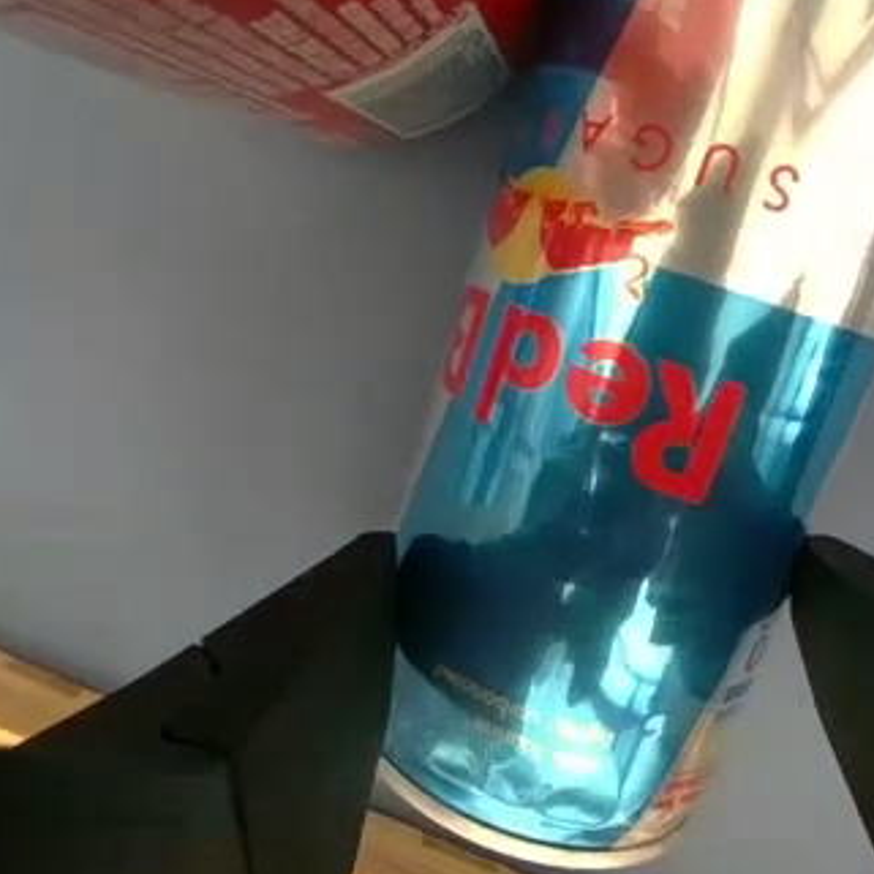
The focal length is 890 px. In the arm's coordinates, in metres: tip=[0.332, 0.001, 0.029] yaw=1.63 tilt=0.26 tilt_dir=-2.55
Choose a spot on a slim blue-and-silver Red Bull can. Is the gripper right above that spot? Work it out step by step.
Slim blue-and-silver Red Bull can: at (633, 442)
Where the gripper would land: (598, 575)
Offset right in the picture ≈ 0.004 m
Offset up in the picture ≈ 0.019 m
Picture right, in the arm's axes = (cos(yaw), sin(yaw)) = (cos(1.63), sin(1.63)) = (-0.059, 0.998)
Picture up, in the arm's axes = (-sin(yaw), cos(yaw)) = (-0.998, -0.059)
Move = offset right * picture right + offset up * picture up = 0.004 * (-0.059, 0.998) + 0.019 * (-0.998, -0.059) = (-0.019, 0.003) m
Target = tip + move = (0.332, 0.001) + (-0.019, 0.003) = (0.313, 0.004) m
Distance to move = sqrt((-0.019)^2 + 0.003^2) = 0.019 m
Lined up (within 0.02 m)? 0.019 < 0.02, so yes
